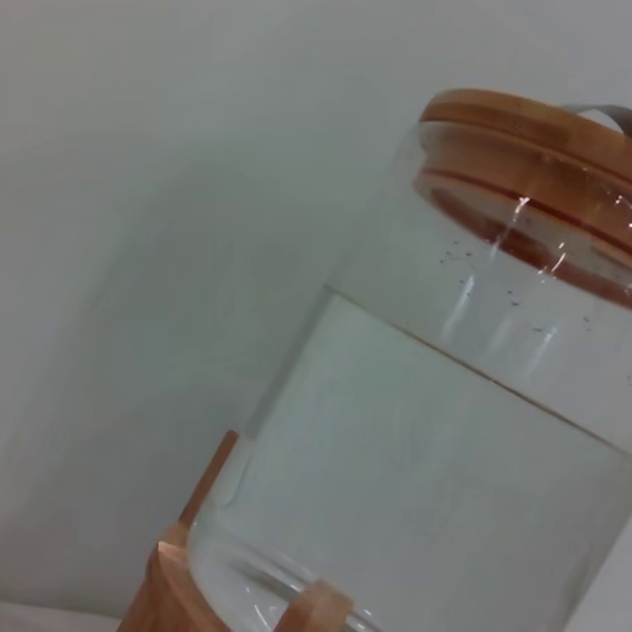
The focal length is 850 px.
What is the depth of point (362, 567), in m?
0.30
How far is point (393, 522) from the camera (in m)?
0.30
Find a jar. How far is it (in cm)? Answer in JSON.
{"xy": [465, 425], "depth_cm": 28.7}
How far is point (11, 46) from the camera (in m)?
0.37
